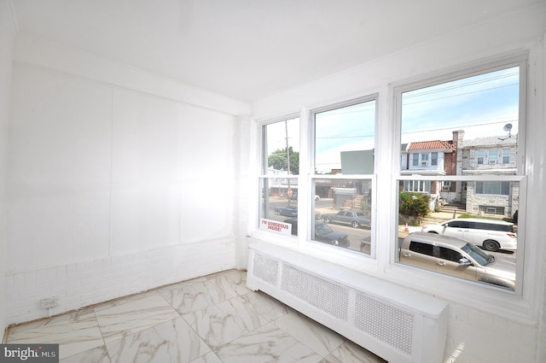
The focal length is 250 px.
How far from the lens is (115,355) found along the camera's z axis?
215cm

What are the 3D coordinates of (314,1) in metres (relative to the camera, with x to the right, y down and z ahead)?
(0.31, -1.33, 1.83)

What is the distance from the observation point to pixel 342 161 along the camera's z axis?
122 inches

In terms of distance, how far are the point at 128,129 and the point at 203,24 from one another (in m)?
1.73

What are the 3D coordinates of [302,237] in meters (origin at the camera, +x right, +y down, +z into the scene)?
(0.41, 0.76, 3.41)

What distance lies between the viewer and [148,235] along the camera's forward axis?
333 centimetres

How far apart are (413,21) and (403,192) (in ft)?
4.98

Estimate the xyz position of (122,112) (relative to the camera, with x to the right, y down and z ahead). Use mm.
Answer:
(-1866, -857, 3066)

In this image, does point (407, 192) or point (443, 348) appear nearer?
point (443, 348)

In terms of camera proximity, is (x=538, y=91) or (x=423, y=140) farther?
(x=423, y=140)

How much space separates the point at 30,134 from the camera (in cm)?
250

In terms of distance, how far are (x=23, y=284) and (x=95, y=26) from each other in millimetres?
2613

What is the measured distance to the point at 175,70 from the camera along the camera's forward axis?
3074 millimetres

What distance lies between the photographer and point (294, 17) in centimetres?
202

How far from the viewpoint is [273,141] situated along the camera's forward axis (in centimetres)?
409

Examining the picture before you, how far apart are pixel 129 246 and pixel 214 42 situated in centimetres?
264

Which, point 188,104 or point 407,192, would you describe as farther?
point 188,104

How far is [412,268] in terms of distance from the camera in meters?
2.41

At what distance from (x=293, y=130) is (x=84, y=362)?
341 centimetres

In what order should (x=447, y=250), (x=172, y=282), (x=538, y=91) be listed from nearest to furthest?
1. (x=538, y=91)
2. (x=447, y=250)
3. (x=172, y=282)

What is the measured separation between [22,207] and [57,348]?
138cm

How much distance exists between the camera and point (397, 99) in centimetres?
257

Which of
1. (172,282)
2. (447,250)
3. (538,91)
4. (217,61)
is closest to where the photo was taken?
(538,91)
